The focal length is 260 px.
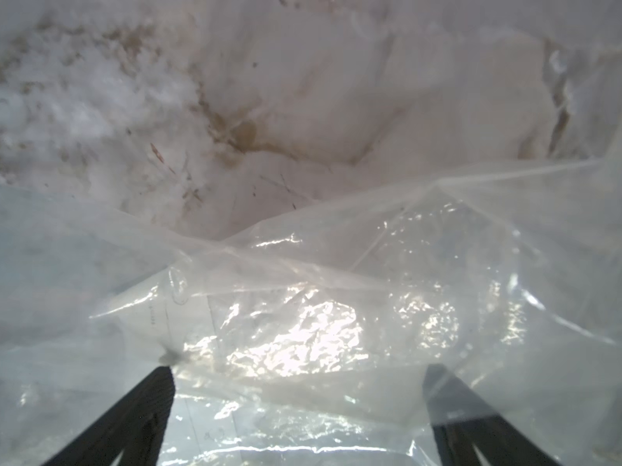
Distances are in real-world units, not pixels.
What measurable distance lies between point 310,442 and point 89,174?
0.174 meters

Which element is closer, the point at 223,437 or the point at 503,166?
the point at 503,166

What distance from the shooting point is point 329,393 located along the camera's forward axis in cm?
13.9

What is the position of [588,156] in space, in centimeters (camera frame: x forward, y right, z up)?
(11.4, 11.6, 3.0)

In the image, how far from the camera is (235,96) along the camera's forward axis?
0.114 meters

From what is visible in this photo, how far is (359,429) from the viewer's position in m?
0.143

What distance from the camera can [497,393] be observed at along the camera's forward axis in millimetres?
137

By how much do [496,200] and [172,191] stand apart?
0.149m

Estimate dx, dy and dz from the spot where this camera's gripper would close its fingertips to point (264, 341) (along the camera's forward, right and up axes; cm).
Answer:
(4.0, -1.9, -0.3)

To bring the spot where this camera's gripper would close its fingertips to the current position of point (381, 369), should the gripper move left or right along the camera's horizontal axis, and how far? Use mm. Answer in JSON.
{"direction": "right", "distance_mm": 41}

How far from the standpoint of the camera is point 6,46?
0.112 metres

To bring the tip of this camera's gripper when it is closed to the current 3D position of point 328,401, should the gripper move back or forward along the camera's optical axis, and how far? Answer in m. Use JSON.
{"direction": "forward", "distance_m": 0.046}

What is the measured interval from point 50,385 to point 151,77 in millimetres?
173

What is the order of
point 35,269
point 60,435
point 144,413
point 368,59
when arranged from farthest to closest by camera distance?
point 60,435, point 35,269, point 368,59, point 144,413

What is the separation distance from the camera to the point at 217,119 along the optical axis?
0.380 ft

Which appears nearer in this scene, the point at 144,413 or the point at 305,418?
the point at 144,413

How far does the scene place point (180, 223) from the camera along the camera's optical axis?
12.6 cm

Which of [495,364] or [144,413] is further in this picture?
[495,364]

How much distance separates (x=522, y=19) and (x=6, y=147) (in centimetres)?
23.5

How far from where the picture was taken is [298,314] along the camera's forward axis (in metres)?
0.132

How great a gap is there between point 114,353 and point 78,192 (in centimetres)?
8.4

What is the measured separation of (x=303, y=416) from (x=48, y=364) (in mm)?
149

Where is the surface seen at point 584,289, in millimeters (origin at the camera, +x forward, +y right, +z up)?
(125, 125, -24)

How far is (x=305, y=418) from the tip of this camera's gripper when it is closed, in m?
0.066

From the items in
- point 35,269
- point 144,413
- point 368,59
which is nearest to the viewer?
point 144,413

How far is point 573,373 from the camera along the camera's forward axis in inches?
5.26

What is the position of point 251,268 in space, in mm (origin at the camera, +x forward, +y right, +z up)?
(129, -30, -16)
